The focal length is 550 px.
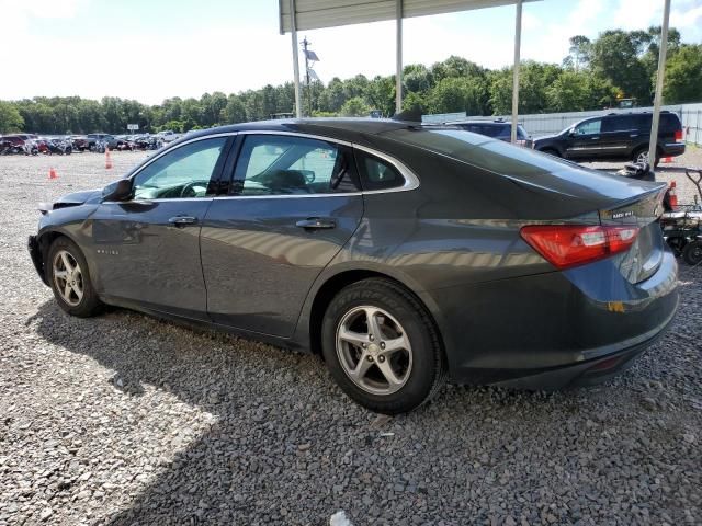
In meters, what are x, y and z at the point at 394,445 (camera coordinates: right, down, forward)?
(0.22, 0.92, 2.77)

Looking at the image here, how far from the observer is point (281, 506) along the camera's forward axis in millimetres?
2363

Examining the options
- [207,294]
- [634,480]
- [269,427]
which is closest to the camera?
[634,480]

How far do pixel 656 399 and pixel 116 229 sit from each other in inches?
147

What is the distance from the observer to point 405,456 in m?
2.68

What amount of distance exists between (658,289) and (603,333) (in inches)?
19.3

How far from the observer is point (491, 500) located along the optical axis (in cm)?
235

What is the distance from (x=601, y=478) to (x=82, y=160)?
38.6 m

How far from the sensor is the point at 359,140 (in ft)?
10.1

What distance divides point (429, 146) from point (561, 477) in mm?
1774

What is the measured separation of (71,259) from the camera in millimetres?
4574

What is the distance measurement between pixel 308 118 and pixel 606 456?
2.55m

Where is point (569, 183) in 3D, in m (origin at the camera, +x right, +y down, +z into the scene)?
(1.10, -0.40, 2.77)

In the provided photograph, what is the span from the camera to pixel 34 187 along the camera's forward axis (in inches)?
670

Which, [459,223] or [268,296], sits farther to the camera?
[268,296]

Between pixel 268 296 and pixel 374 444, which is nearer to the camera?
pixel 374 444

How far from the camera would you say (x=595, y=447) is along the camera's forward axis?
267 cm

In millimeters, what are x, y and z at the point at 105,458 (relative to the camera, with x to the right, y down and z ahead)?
(-1220, 974, 2734)

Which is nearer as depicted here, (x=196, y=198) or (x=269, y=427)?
(x=269, y=427)

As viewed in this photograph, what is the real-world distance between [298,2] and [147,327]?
6.04m

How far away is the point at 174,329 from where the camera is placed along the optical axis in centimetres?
439

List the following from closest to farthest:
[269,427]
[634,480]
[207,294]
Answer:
[634,480] < [269,427] < [207,294]

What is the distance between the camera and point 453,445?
9.02 ft
